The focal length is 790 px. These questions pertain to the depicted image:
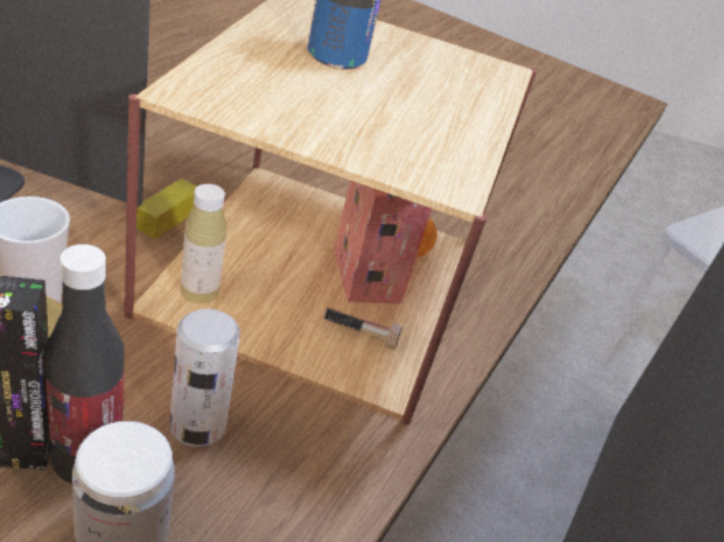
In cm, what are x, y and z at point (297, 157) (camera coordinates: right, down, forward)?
(-5.6, -9.7, 67.3)

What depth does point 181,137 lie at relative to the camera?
3.766 feet

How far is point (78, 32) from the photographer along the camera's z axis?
0.750 metres

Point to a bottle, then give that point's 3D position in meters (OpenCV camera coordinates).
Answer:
[204, 246], at (-0.166, -0.026, 0.824)

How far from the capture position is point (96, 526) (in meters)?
0.588

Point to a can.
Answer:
(202, 377)

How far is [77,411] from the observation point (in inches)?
24.36

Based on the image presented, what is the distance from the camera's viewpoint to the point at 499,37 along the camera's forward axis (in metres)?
1.730

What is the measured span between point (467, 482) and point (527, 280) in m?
0.893

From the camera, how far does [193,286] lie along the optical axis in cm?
85.8

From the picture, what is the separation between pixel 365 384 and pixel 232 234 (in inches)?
11.00

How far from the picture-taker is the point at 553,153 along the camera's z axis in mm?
1352

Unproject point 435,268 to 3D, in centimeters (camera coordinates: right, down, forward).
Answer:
(9.4, -0.4, 101.5)

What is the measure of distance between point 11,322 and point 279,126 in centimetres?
27.8

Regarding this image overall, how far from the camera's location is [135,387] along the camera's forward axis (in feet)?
2.542

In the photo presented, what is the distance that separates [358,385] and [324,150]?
0.270m
